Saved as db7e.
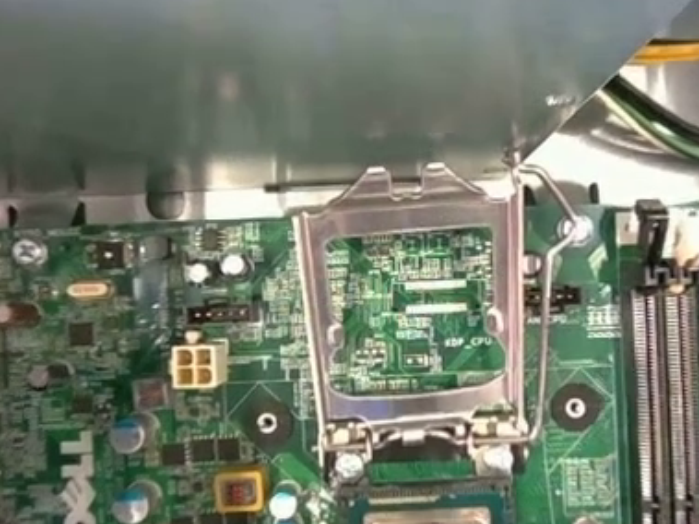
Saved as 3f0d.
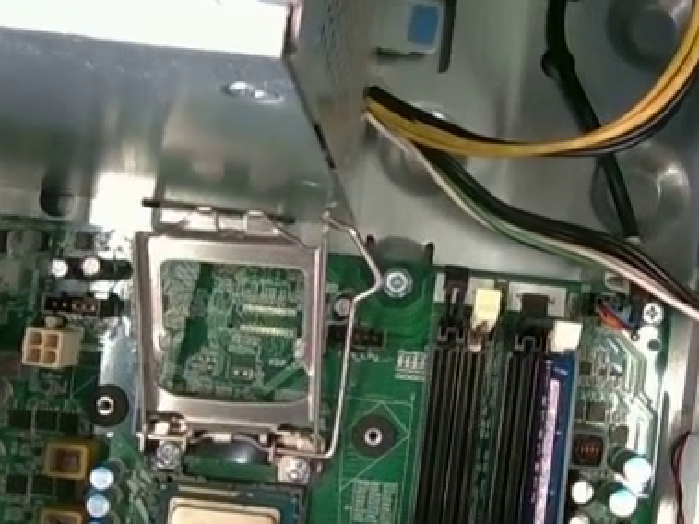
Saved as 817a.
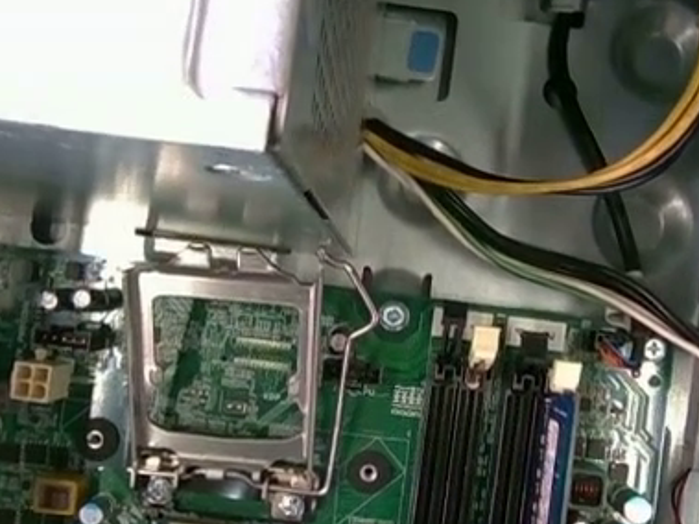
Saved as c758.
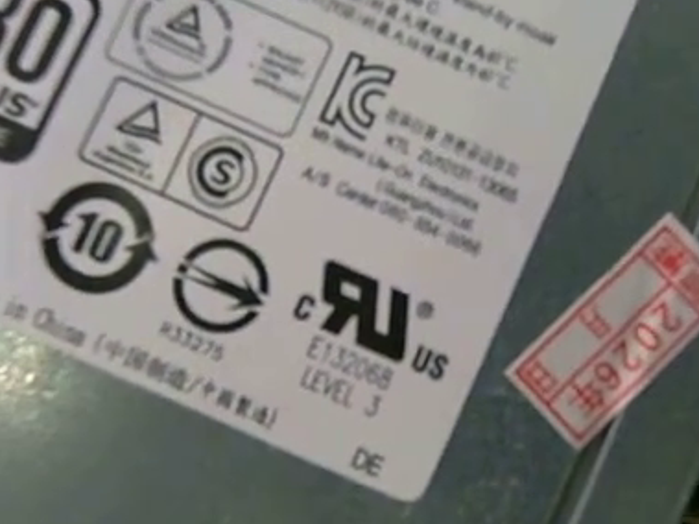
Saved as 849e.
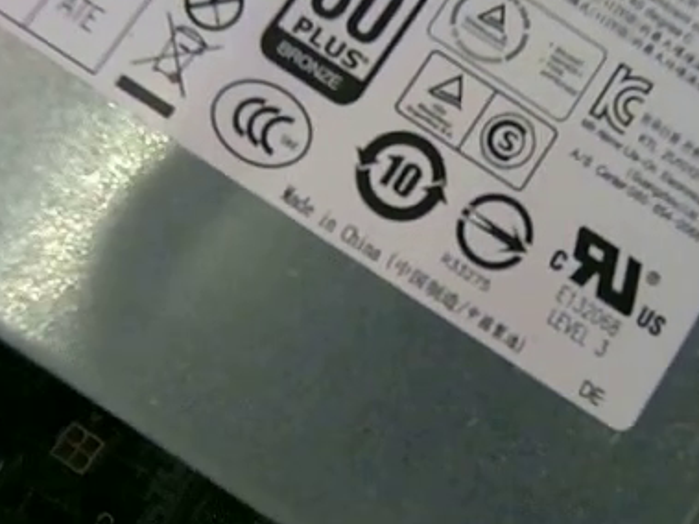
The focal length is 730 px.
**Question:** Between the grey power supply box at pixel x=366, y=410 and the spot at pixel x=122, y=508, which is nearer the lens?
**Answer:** the grey power supply box at pixel x=366, y=410

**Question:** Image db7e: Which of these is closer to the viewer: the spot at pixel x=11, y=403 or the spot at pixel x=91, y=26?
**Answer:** the spot at pixel x=91, y=26

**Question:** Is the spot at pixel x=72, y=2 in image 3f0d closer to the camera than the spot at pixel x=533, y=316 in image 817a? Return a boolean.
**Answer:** true

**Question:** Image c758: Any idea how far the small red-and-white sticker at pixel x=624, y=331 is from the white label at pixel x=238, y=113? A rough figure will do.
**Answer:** 3 centimetres

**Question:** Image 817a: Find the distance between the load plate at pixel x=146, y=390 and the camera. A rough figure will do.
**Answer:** 19 centimetres

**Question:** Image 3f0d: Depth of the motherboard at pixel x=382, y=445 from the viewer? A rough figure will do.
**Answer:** 20 centimetres

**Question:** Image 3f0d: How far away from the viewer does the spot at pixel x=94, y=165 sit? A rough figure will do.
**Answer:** 15 centimetres

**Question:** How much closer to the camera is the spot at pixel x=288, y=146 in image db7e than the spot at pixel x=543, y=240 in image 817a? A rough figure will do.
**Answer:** 7 centimetres

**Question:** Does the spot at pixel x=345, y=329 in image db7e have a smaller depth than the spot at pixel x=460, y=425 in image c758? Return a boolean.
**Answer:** false

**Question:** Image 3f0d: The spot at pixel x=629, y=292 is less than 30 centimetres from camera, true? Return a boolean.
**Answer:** true

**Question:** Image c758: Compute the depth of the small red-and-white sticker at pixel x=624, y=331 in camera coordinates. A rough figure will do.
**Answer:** 5 centimetres

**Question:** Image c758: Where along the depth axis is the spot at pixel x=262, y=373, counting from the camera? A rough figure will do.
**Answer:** 5 centimetres

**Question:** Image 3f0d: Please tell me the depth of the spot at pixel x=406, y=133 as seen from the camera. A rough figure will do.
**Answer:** 19 centimetres

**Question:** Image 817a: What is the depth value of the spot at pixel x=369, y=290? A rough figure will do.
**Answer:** 20 centimetres

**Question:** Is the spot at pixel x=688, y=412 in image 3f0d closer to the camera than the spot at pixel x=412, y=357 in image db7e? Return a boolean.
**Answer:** false

